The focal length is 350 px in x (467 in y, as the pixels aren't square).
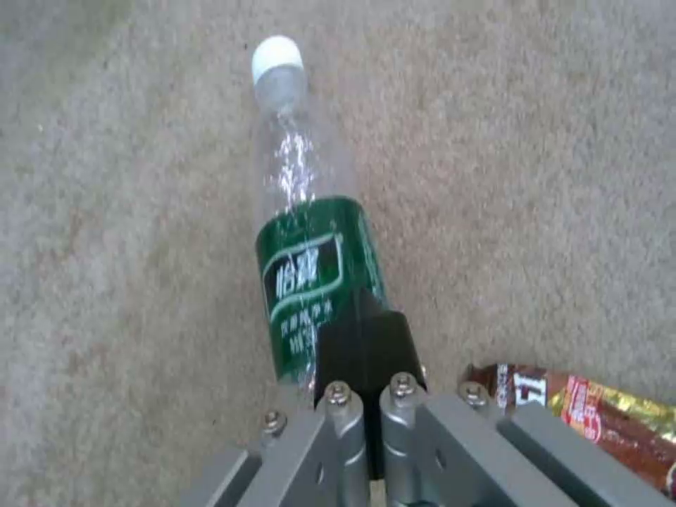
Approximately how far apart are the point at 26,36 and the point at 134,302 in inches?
6.98

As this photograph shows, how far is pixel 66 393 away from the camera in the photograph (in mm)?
192

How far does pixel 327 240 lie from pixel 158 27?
0.641 ft

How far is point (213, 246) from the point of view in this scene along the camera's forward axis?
8.26 inches

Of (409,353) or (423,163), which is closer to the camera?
(409,353)

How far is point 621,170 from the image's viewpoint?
21.8cm

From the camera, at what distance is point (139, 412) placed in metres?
0.190

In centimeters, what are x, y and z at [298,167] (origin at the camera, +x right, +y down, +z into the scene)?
(-1.9, -2.9, 16.8)

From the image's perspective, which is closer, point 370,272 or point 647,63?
point 370,272

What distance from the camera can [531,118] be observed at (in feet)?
0.744

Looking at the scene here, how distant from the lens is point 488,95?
0.758 feet

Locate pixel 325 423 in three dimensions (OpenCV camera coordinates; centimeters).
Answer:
(-0.3, 2.9, 7.6)

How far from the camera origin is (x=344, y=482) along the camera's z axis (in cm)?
8.4

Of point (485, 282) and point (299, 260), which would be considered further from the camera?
point (485, 282)

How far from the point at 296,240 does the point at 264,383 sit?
75mm

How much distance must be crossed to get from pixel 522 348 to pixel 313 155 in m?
0.142

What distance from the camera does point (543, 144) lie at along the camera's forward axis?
0.223m
